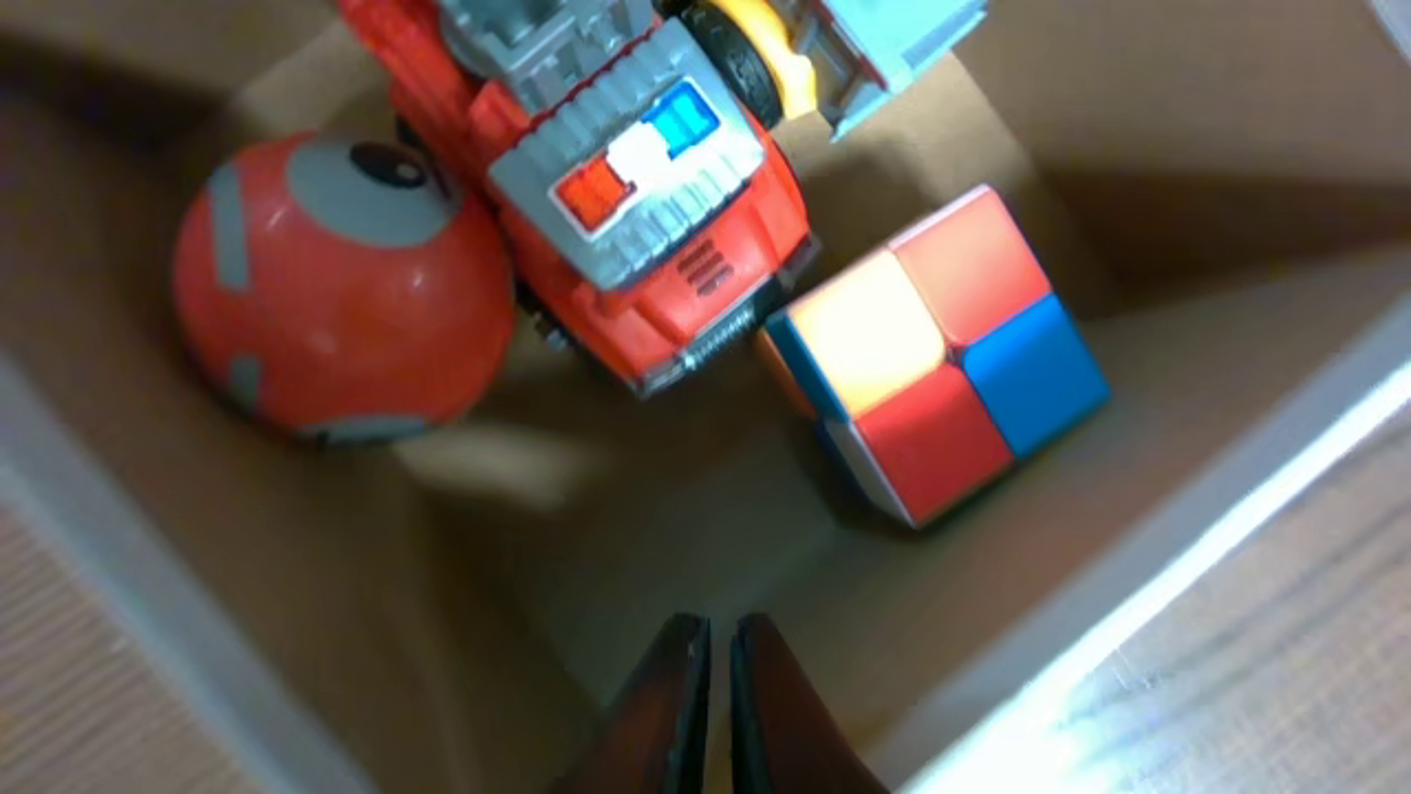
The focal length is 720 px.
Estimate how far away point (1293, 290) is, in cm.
13.2
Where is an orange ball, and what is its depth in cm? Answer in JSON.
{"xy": [345, 285], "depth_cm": 11.3}
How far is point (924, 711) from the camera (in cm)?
10.2
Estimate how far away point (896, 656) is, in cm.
11.7
